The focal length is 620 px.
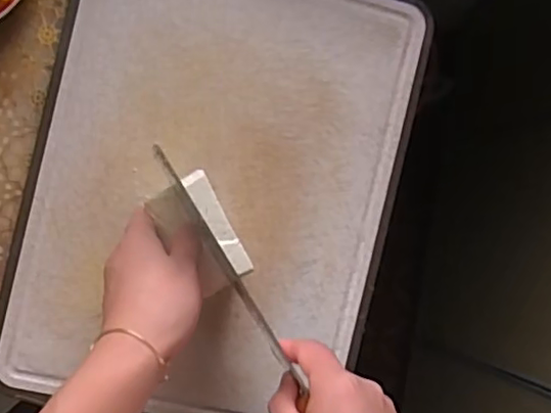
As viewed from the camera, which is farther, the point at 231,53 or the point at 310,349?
the point at 231,53

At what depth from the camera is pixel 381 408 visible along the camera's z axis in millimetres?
369

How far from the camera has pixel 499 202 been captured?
1142 millimetres

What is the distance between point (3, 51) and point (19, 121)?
0.058m

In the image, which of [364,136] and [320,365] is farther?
[364,136]

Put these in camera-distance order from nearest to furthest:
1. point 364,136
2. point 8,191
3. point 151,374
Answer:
point 151,374 → point 8,191 → point 364,136

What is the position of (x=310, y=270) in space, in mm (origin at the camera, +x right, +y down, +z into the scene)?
(28, 55, 534)

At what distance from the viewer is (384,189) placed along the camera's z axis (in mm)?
546

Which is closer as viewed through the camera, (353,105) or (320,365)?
(320,365)

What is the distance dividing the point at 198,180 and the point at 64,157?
12.5 cm

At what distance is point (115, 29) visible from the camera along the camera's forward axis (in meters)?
0.492

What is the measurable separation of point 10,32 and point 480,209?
90.7 cm

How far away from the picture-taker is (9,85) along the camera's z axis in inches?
19.46

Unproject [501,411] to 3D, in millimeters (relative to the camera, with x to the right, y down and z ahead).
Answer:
(368, 339, 1066)

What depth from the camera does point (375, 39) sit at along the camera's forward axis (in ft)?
1.791

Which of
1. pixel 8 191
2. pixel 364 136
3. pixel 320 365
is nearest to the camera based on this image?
pixel 320 365

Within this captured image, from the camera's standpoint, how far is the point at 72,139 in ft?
1.594

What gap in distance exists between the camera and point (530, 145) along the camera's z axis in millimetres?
1094

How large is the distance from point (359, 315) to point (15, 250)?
29.1cm

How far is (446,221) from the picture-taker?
4.053 feet

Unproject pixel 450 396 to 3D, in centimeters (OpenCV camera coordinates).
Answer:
(32.1, 35.4, 119.3)

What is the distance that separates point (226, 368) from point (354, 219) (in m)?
0.166

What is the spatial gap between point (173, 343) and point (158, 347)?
0.035ft
